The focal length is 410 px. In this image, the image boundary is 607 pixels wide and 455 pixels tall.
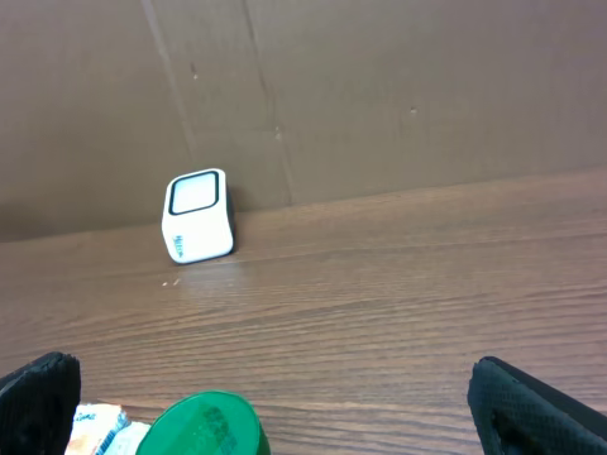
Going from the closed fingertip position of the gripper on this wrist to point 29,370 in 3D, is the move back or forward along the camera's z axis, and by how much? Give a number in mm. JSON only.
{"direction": "back", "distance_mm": 18}

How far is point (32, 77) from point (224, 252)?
1.449 feet

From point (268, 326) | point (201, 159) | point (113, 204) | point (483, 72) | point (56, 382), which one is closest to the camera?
point (56, 382)

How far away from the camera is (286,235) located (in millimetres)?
557

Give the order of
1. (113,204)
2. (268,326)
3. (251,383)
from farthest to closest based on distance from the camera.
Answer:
(113,204), (268,326), (251,383)

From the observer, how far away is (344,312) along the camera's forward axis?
0.39 meters

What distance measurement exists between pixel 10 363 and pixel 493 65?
0.66 m

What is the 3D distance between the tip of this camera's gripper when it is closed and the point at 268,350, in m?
0.28

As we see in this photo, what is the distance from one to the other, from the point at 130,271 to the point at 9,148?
383 millimetres

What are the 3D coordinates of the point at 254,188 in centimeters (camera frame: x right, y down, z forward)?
(-7.8, -6.1, 64.8)

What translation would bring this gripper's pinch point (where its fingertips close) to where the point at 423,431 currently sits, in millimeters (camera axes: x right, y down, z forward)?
(84, 98, 175)

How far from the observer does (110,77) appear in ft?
1.98

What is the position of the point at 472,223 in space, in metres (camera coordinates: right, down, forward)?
(0.194, -0.005, 0.485)

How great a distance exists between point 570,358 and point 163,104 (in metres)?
0.58

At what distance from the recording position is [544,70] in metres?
0.51

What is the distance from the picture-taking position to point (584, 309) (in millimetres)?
336

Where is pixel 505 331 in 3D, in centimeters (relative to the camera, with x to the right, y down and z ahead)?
(15.8, 8.2, 33.2)

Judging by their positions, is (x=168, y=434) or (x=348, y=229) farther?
(x=348, y=229)

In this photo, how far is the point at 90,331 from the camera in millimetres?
447

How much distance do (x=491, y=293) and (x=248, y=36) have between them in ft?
1.41

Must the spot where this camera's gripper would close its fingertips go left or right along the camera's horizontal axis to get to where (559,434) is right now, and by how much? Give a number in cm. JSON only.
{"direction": "right", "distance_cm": 4.8}

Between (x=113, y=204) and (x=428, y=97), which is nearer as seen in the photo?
(x=428, y=97)

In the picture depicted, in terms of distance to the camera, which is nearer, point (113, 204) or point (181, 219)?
point (181, 219)

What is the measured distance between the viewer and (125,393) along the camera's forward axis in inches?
13.78

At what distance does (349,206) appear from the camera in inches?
23.54

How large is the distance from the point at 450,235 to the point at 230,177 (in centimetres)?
34.2

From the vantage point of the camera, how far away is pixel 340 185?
0.62 meters
